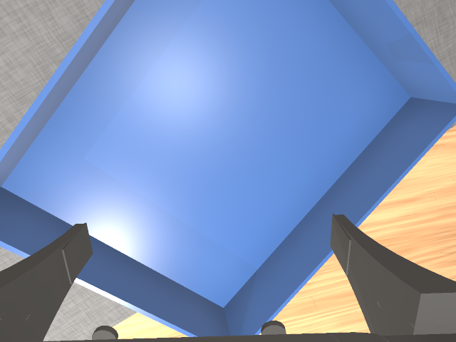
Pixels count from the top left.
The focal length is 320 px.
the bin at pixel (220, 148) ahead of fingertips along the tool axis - 19.0 centimeters
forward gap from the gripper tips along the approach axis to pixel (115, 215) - 16.8 centimeters
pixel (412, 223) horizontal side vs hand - right
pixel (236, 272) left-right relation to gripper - right
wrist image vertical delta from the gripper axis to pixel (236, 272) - 16.3 centimeters down
